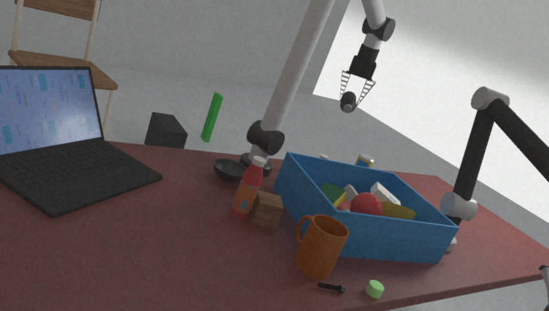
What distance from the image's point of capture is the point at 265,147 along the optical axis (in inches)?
46.87

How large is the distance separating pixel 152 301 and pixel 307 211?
1.512ft

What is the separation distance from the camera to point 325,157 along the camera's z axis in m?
1.327

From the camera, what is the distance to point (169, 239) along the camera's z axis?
80.8 centimetres

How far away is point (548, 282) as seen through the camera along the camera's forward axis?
82.9 cm

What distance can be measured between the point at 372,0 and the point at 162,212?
89.3 centimetres

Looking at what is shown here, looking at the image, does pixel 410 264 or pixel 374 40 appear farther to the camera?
pixel 374 40

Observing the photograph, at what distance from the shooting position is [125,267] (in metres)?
0.697

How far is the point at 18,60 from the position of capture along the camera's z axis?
206.2 centimetres

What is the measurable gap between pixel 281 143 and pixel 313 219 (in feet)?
1.371

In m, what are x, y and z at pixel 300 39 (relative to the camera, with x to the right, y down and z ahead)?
(0.070, -0.315, 1.124)

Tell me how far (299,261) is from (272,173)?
17.92 inches

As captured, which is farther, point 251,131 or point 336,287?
point 251,131

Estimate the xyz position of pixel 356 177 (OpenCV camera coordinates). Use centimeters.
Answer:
(25.4, 6.9, 128.0)

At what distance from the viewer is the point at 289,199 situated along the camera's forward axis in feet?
3.608

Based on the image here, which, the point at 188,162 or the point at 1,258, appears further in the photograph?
the point at 188,162

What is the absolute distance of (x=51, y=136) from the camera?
934mm
